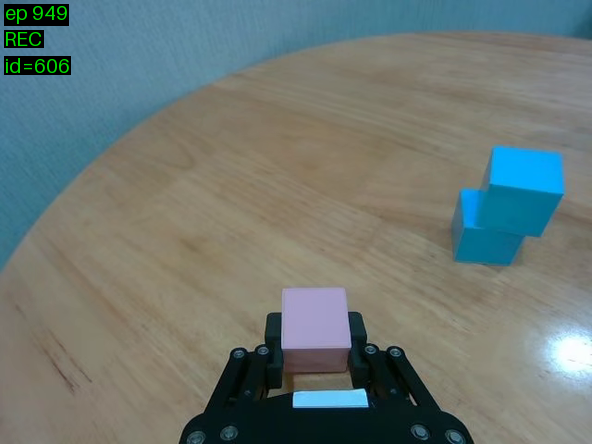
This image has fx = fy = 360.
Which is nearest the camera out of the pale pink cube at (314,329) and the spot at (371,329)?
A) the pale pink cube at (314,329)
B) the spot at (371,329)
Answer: A)
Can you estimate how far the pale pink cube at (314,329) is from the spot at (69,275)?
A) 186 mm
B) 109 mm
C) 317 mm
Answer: A)
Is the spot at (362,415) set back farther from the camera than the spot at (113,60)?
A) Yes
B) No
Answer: B)
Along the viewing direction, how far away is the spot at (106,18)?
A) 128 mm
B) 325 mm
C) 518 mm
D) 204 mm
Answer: B)
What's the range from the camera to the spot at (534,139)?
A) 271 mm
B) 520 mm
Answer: A)
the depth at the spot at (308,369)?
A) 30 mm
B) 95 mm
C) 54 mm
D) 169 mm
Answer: D)
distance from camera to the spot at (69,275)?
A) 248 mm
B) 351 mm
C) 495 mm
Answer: A)
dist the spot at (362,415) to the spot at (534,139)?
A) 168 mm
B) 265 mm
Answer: B)
